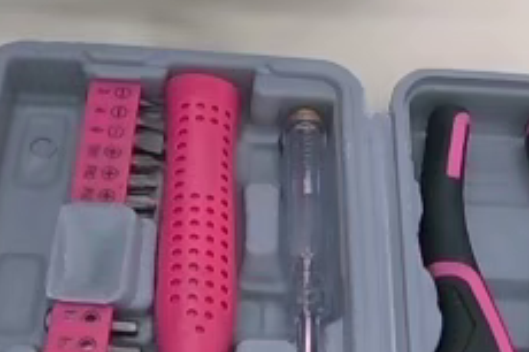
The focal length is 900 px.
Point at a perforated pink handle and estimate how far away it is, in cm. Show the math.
Pixel: (201, 106)
Edges: (160, 230), (234, 231)
Span in the image = sqrt((234 - 160)**2 + (231 - 230)**2) = 74 px
True span ~ 2.1 cm
Depth = focal length * true span / span in the image = 900 * 2.1 / 74 = 25.5 cm
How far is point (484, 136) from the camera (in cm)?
27.8
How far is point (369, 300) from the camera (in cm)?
23.6
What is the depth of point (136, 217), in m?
0.250
